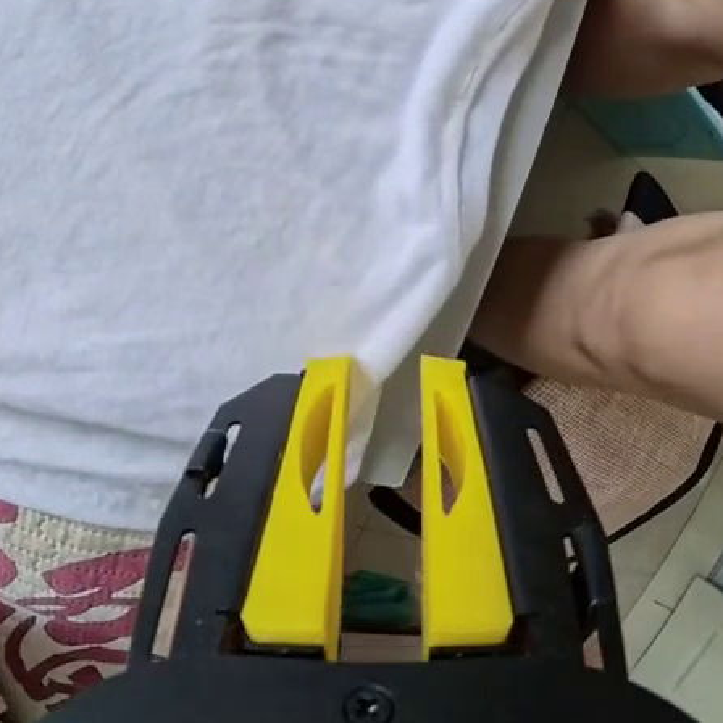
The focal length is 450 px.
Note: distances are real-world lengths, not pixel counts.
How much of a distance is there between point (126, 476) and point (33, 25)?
21.0cm

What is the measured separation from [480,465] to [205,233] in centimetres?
14.7

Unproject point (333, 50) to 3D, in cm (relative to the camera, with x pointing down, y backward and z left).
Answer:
(-13.5, -16.9, 1.3)

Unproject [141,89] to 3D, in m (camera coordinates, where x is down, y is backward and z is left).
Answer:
(-0.110, -0.153, 0.091)

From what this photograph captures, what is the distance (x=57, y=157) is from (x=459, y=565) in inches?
7.86

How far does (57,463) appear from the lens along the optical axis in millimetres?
186

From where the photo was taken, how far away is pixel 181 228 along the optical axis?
0.175m

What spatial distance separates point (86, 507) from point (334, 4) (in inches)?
10.39

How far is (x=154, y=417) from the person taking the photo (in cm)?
19.5

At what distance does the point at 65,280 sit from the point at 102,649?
0.726 feet

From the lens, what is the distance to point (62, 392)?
179mm

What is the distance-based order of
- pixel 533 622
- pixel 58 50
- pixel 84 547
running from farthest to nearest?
pixel 84 547 → pixel 58 50 → pixel 533 622

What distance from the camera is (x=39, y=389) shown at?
0.175 m

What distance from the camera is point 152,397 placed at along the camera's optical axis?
0.192m

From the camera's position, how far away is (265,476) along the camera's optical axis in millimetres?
85

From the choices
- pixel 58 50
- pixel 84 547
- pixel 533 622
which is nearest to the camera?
pixel 533 622

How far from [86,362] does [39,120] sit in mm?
106

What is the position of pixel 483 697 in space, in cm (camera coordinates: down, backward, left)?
(4.2, -4.6, -1.5)

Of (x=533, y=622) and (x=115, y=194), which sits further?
(x=115, y=194)

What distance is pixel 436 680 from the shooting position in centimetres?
4.9

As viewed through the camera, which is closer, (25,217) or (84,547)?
(25,217)

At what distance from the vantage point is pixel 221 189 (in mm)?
175

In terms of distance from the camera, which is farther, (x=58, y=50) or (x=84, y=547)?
(x=84, y=547)
